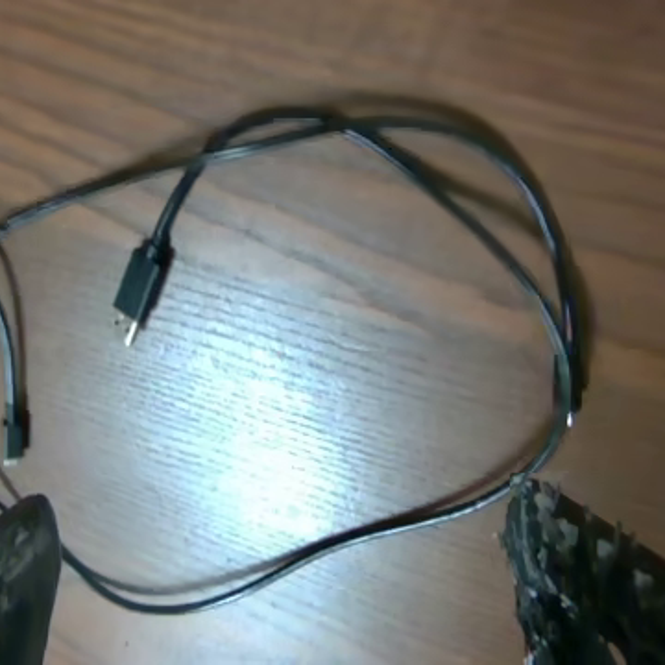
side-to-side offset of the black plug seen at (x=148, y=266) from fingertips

0.048 m left.

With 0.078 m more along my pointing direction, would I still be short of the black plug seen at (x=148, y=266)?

Yes.

